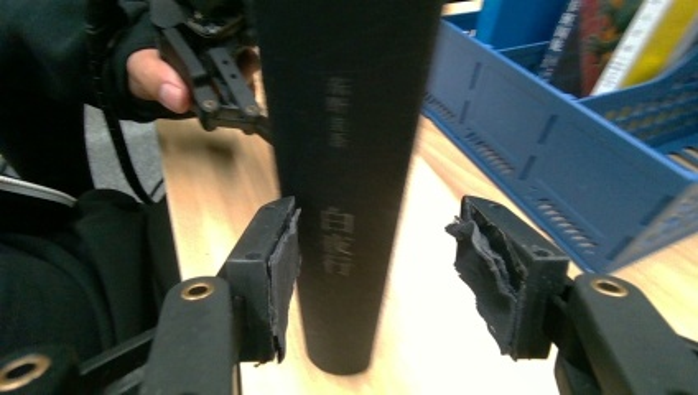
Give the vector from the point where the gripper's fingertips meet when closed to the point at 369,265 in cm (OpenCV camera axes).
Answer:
(-0.1, 1.9, 2.3)

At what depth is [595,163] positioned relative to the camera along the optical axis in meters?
0.223

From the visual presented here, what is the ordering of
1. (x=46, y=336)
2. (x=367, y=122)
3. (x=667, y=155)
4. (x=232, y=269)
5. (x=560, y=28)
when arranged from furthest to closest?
(x=667, y=155), (x=560, y=28), (x=46, y=336), (x=367, y=122), (x=232, y=269)

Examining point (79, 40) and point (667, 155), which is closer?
point (79, 40)

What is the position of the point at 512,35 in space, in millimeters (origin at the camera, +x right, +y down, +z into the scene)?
(161, -159, 349)

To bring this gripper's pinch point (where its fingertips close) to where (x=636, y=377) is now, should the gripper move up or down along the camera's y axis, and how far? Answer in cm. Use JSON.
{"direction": "down", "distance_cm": 1.7}

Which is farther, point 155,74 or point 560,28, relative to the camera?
point 560,28

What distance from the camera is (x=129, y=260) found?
11.33 inches

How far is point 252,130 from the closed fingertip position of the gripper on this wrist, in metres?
0.123

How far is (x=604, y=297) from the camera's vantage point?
61 mm

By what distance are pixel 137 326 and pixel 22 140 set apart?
0.924 feet

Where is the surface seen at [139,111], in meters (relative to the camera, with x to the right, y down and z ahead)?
(-0.164, -0.068, 0.279)

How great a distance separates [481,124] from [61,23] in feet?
1.090

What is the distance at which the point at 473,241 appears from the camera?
3.58 inches

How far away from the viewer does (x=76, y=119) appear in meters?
0.411

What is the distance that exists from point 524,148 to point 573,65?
4.13 inches

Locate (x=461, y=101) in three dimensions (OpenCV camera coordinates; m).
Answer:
(0.103, -0.087, 0.325)

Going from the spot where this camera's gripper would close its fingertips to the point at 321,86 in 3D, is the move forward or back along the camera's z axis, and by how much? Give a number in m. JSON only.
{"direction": "back", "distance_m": 0.023}

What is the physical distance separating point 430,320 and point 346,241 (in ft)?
0.411

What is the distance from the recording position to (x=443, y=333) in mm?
215

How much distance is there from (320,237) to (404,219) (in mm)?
169

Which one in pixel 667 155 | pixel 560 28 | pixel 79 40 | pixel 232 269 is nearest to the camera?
pixel 232 269

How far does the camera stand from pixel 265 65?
0.304 feet

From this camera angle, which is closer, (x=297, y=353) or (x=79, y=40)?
(x=297, y=353)

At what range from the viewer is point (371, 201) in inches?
4.48

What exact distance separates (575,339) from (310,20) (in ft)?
0.272

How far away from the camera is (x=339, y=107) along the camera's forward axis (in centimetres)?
9.2
